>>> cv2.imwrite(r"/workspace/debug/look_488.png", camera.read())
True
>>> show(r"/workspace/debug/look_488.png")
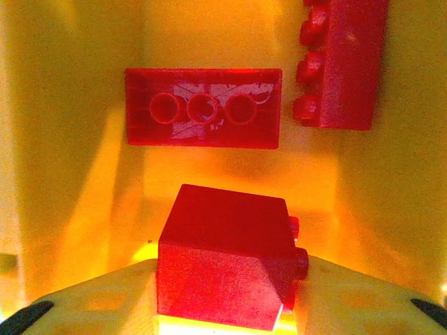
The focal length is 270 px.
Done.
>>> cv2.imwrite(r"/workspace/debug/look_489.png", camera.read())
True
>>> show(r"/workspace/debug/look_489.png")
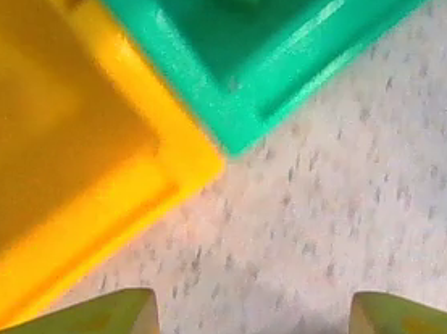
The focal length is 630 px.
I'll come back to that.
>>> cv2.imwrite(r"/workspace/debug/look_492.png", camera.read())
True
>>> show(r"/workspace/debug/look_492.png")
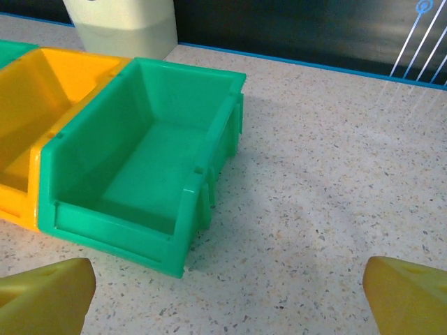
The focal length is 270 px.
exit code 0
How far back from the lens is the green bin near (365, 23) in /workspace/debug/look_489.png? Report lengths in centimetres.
19.6 centimetres

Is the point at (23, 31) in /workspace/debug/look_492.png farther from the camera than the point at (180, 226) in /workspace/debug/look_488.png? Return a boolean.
true

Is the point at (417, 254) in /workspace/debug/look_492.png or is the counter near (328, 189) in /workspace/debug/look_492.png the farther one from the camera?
the counter near (328, 189) in /workspace/debug/look_492.png

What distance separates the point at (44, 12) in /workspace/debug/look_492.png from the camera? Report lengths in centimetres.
57.8 centimetres

